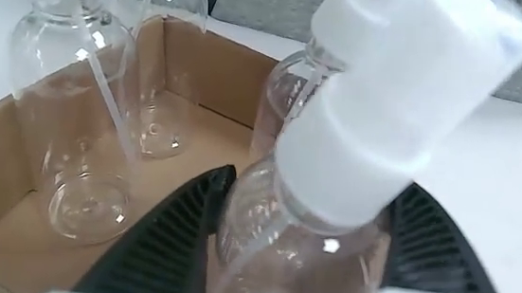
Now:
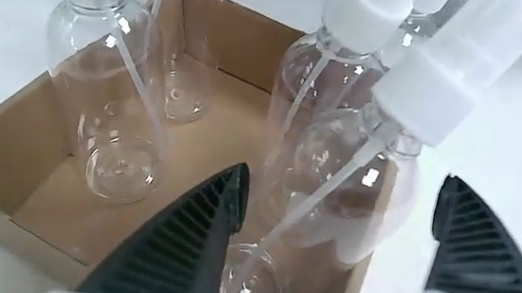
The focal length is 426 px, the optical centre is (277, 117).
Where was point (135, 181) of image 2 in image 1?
[105, 220]
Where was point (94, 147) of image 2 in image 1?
[60, 182]
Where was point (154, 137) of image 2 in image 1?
[127, 168]
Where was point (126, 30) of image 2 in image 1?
[100, 45]
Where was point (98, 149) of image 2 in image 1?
[64, 184]
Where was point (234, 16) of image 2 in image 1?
[217, 49]
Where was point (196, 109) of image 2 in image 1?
[175, 144]
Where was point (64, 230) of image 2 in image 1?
[20, 276]
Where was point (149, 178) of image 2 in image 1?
[119, 217]
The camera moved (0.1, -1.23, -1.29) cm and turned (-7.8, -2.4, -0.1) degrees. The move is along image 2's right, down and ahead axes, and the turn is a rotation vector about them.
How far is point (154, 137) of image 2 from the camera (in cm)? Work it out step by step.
In image 1: (127, 168)
Lens distortion: small
Corrected for the turn = (127, 168) rotated by (7.8, 2.4, 0.1) degrees = (148, 109)
Parallax in y = 109 - 137 = -28 px
Pixels from centre = 109 - 117 = -8 px
Depth = (focal length * move down - pixels from centre * move ahead) / parallax = (426 * (-1.23) - (-8) * (-1.29)) / (-28) = (-523.98 - 10.32) / (-28) = -534.3 / (-28) = 19.1 cm
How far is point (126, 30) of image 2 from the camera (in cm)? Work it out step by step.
In image 1: (100, 45)
Lens distortion: small
Corrected for the turn = (100, 45) rotated by (7.8, 2.4, 0.1) degrees = (115, -15)
Parallax in y = -15 - 30 = -45 px
Pixels from centre = -15 - 117 = -132 px
Depth = (focal length * move down - pixels from centre * move ahead) / parallax = (426 * (-1.23) - (-132) * (-1.29)) / (-45) = (-523.98 - 170.28) / (-45) = -694.26 / (-45) = 15.4 cm
